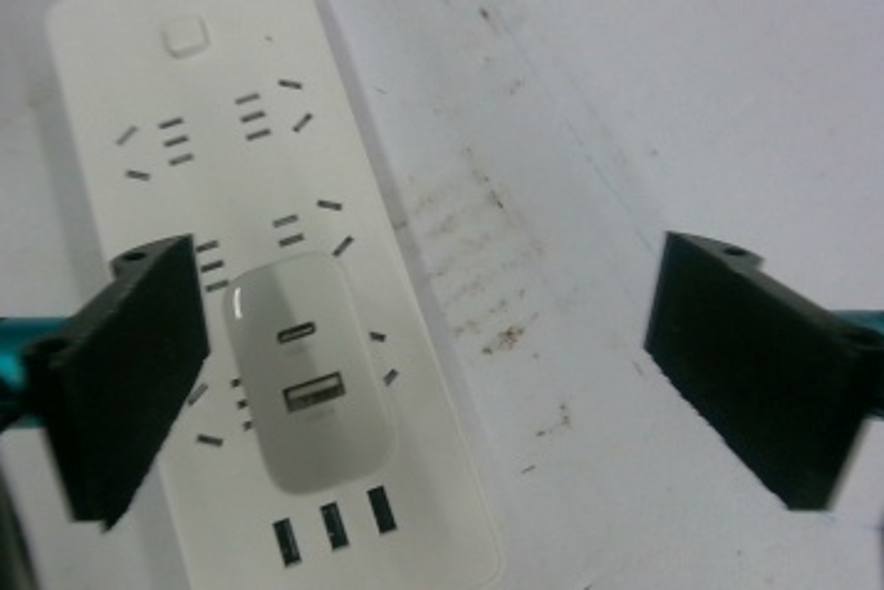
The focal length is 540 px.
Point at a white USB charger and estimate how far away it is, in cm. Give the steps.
Pixel: (310, 368)
Edges: (271, 262), (341, 485)
Apparent size = √((341 - 271)² + (485 - 262)²) = 234 px
True size ≈ 6.8 cm
Distance = focal length × true size / apparent size = 540 × 6.8 / 234 = 15.7 cm
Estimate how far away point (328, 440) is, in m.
0.154
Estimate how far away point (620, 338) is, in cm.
18.8
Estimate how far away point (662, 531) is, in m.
0.178
